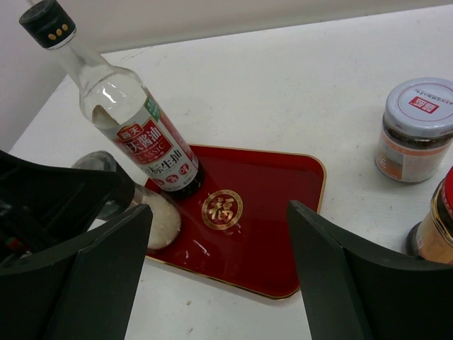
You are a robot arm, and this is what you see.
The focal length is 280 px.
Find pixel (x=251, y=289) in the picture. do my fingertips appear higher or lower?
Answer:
Higher
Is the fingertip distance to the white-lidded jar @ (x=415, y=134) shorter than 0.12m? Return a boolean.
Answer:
False
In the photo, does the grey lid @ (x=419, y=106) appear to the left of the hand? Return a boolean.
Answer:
False
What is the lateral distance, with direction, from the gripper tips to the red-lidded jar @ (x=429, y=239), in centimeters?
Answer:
15cm right
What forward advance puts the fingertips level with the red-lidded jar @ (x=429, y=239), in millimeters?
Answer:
9mm
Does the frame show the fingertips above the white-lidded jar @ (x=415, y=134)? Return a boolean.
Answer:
False
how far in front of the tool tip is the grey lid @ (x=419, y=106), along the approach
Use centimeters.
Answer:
11cm
